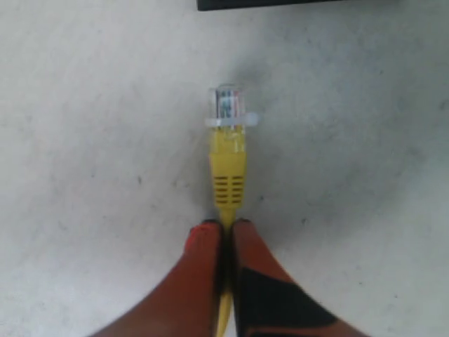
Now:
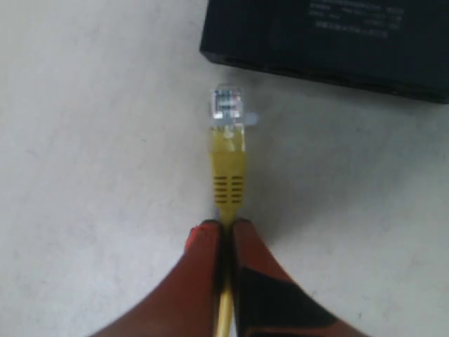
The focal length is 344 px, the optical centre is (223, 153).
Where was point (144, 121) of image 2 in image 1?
[104, 12]
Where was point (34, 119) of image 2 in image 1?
out of view
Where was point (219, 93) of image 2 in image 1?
moved
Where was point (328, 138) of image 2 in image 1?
[282, 48]
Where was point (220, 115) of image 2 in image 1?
moved
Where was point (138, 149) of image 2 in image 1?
[94, 39]
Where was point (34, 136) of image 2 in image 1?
out of view
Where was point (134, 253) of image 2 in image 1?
[77, 149]
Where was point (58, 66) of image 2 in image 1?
out of view
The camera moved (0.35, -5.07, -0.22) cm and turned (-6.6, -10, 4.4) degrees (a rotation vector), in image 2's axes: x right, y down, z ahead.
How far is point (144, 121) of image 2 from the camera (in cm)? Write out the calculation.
Match in image 1: (104, 12)
Lens distortion: small
Corrected for the turn = (104, 12) rotated by (6.6, 10, -4.4) degrees = (152, -21)
Shift in y = -21 - 121 = -142 px
Pixels from centre = -21 - 153 = -174 px
Depth = (focal length * move down - pixels from centre * move ahead) / shift = (344 * (-5.07) - (-174) * (-0.22)) / (-142) = (-1744.08 - 38.28) / (-142) = -1782.36 / (-142) = 12.6 cm
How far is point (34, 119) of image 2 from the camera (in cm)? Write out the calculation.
Match in image 1: out of view, so can't triangulate
Depth ~ 13.0 cm
